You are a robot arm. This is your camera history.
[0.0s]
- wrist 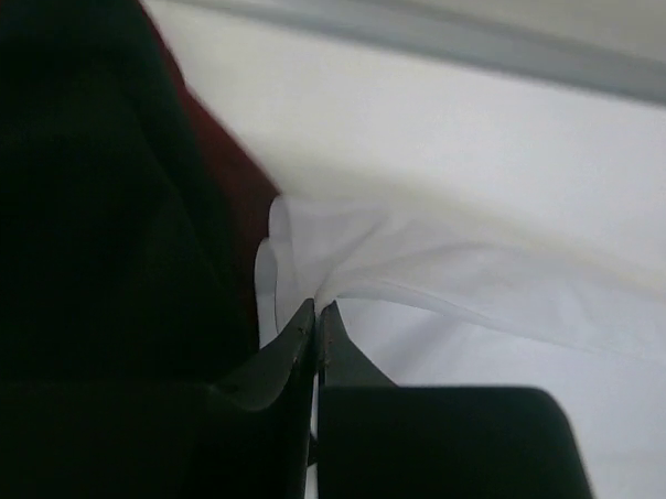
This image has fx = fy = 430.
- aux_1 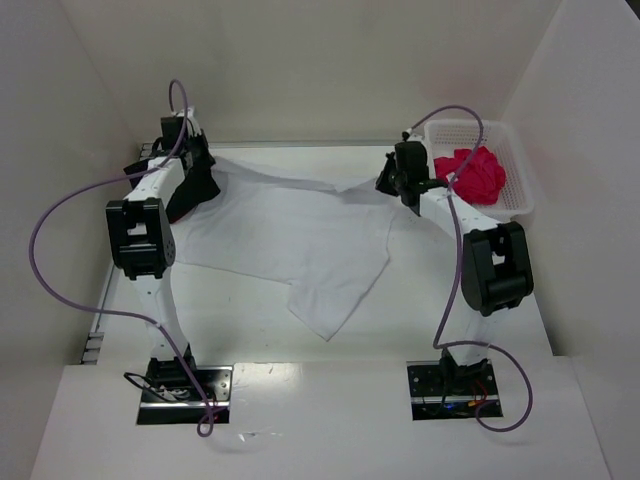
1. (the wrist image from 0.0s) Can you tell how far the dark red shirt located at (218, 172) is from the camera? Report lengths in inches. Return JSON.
{"answer_in": 9.0}
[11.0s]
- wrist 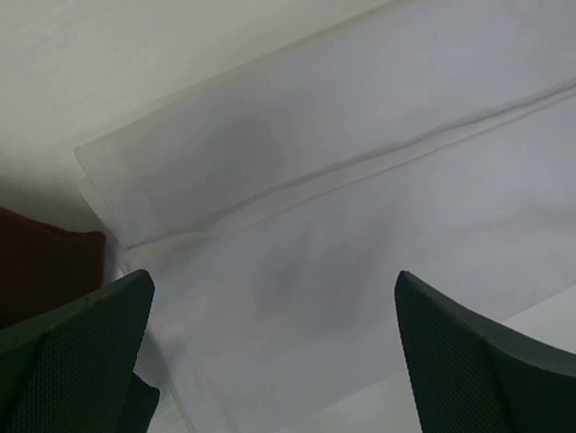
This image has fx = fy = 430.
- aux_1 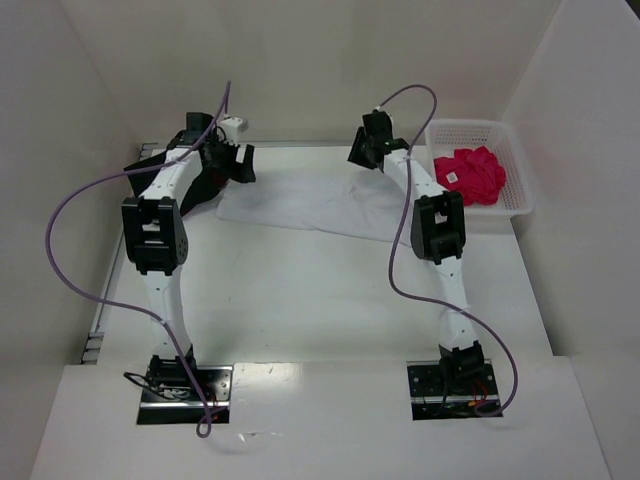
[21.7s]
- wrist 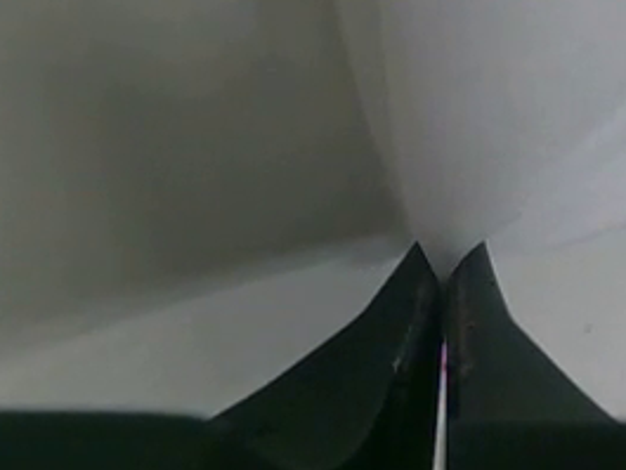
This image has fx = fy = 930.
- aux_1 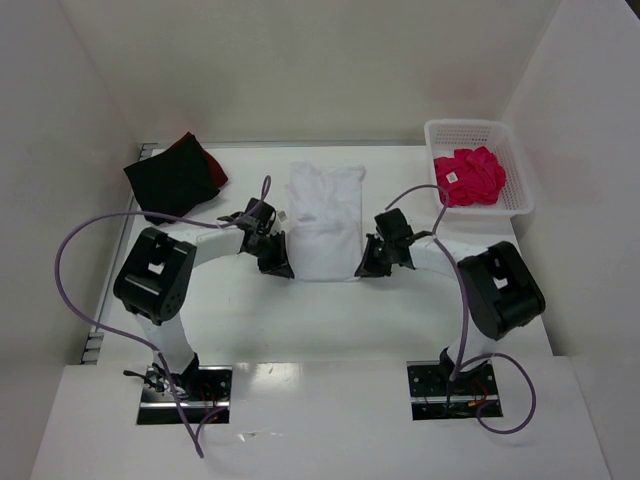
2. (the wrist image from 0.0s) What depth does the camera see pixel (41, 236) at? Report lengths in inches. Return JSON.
{"answer_in": 7.7}
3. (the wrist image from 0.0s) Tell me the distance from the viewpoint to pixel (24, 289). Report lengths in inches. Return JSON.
{"answer_in": 7.6}
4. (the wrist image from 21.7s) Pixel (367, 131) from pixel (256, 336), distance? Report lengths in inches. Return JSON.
{"answer_in": 1.6}
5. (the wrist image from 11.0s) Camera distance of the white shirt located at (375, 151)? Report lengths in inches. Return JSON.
{"answer_in": 9.4}
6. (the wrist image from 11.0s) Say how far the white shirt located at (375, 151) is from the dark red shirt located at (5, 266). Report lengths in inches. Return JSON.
{"answer_in": 7.3}
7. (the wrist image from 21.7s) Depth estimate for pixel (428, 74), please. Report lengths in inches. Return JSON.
{"answer_in": 5.0}
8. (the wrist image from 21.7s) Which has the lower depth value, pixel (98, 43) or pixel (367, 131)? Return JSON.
{"answer": "pixel (98, 43)"}
